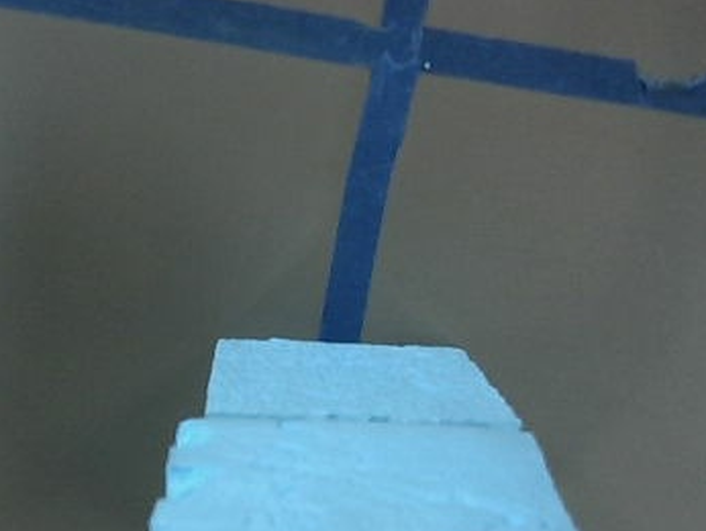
- estimated depth of the point at [604, 9]: 0.217 meters
- estimated depth of the point at [52, 303]: 0.215 meters
- estimated depth of the point at [374, 272]: 0.222 meters
- estimated depth of the point at [584, 1]: 0.216 meters
- estimated depth of the point at [376, 423]: 0.168 meters
